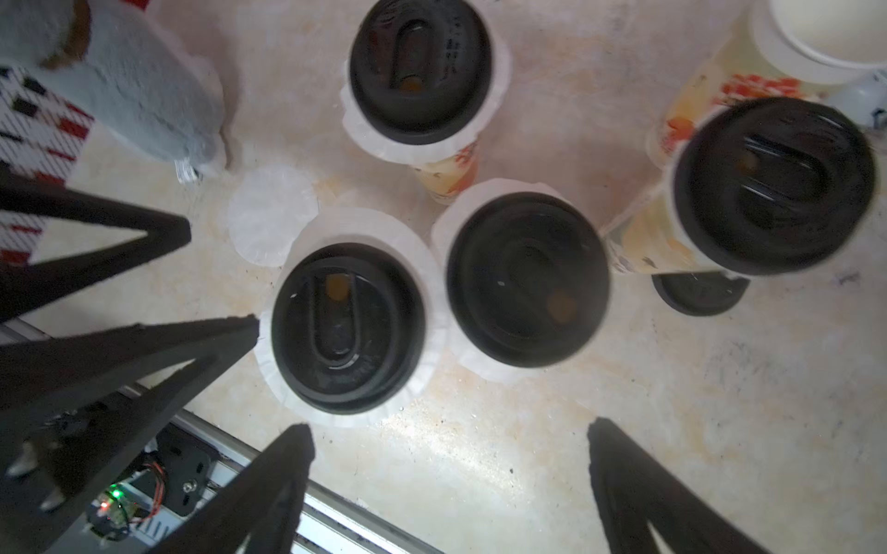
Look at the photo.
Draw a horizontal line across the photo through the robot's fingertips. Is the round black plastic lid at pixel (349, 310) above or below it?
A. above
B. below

A

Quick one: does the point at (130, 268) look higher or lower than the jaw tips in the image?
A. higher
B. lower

A

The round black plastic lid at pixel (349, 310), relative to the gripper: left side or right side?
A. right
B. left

B

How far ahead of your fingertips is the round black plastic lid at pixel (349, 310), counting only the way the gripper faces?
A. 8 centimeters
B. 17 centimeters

A

